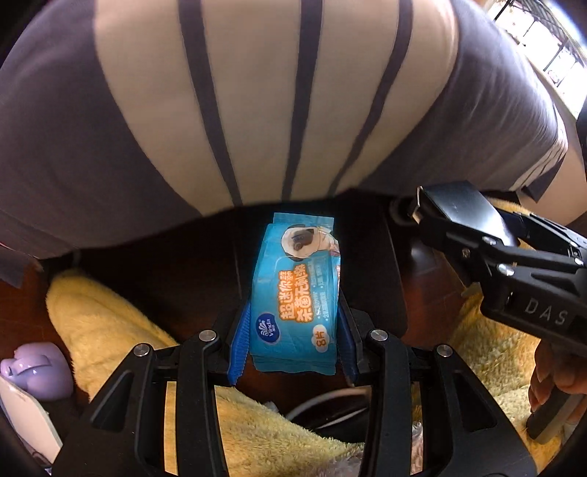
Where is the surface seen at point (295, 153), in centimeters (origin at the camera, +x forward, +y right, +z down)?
(16.5, 0.1, -6.3)

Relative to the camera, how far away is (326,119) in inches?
5.24

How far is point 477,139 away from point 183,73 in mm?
257

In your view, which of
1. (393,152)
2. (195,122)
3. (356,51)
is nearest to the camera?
(356,51)

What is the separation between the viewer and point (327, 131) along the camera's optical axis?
147mm

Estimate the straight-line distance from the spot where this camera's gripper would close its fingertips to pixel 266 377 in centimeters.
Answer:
35.7

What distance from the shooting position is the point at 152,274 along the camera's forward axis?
1.290ft

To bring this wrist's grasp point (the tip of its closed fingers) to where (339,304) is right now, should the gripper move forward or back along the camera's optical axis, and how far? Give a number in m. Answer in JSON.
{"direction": "back", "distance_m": 0.032}

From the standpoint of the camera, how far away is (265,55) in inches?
3.22

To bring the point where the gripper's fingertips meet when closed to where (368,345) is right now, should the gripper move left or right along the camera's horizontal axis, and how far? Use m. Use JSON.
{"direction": "right", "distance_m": 0.027}

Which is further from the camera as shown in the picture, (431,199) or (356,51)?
(431,199)

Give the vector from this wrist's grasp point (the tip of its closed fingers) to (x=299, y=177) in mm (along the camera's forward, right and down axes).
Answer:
(75, 5, -90)

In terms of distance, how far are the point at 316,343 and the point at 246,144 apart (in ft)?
0.415

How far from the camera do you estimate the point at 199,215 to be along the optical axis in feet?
0.792

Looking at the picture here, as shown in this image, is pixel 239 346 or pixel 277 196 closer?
pixel 239 346

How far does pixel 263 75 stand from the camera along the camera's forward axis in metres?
0.093

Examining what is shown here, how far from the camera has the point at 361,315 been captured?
0.090 metres

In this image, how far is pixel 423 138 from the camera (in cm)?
16.4

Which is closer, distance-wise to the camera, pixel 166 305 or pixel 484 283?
pixel 484 283

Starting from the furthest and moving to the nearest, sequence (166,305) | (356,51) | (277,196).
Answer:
(166,305), (277,196), (356,51)

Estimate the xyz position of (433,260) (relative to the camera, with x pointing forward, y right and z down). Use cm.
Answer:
(54.9, 39.2, 6.6)

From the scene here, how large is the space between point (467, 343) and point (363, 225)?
0.219m

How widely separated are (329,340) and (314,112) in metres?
0.128

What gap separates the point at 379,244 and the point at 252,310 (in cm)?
22.6

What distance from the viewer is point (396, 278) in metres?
0.266

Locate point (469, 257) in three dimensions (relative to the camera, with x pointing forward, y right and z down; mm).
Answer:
(81, 81, 9)
